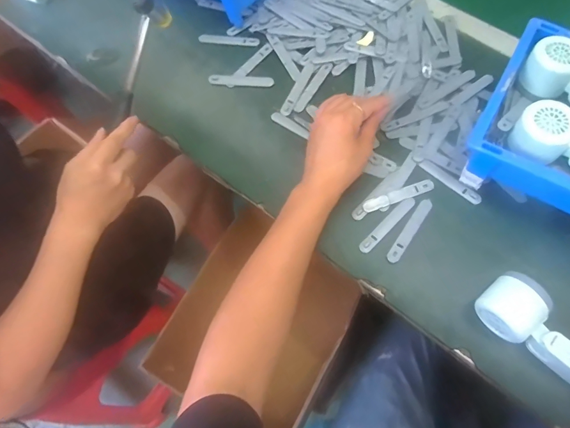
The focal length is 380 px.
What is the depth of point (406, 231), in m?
0.464
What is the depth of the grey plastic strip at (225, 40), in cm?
58.3
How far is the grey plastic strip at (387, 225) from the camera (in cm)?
46.8
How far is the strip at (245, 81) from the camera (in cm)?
55.4
